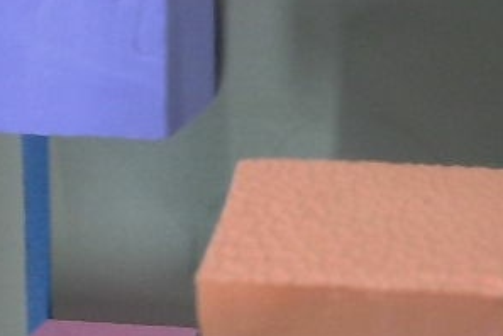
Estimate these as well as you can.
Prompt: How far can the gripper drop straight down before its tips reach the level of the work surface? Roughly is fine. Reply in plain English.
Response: To bring its tips level with the work surface, the hand must descend 127mm.

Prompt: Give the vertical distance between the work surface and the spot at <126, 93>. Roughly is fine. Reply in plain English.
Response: Relative to the work surface, the height of the spot at <126, 93> is 64mm.

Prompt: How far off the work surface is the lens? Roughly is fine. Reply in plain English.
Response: The camera is 275mm above the work surface.

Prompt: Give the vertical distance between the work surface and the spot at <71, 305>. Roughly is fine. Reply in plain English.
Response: The spot at <71, 305> is 0mm above the work surface.

